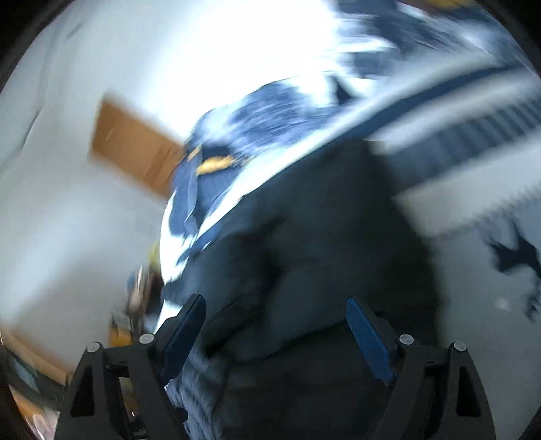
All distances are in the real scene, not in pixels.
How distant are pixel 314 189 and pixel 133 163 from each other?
262.4 cm

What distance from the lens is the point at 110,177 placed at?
6.701ft

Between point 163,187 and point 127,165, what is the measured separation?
0.593 metres

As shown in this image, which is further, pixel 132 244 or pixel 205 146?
pixel 132 244

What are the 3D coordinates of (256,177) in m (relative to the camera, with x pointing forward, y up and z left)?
(0.645, 0.195, 0.054)

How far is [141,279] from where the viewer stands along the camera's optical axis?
5.172ft

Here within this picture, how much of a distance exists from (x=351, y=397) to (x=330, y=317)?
0.260 ft

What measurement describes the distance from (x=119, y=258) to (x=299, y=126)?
87.77 inches

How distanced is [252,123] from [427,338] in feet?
2.542

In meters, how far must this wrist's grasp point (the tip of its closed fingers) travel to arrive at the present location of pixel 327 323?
0.081

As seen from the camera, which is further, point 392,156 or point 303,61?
point 303,61

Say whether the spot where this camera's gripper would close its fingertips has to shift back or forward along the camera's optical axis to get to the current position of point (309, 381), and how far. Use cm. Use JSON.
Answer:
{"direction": "forward", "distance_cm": 2.4}

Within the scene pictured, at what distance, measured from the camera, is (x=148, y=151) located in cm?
190.0

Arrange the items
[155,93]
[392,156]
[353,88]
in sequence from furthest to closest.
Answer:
1. [155,93]
2. [353,88]
3. [392,156]

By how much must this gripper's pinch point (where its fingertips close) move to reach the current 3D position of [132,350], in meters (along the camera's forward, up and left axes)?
(-0.073, -0.005, 0.054)

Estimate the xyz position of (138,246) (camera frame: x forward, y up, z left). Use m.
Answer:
(2.043, -0.097, 1.570)

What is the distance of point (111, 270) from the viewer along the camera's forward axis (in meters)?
1.698

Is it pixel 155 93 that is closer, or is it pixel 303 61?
pixel 303 61

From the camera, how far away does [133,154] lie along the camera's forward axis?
1.908 m

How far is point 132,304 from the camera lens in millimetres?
1444

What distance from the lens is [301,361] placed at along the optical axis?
6.81 inches

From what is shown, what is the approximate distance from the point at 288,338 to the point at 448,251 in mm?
180

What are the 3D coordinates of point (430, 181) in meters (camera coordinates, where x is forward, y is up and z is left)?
(0.184, 0.066, -0.182)

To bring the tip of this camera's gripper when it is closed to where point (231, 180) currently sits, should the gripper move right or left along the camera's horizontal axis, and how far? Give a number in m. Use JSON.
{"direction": "left", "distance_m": 0.191}

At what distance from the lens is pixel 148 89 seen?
1335 mm

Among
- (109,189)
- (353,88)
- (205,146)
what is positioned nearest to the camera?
(353,88)

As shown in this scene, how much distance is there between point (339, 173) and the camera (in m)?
0.265
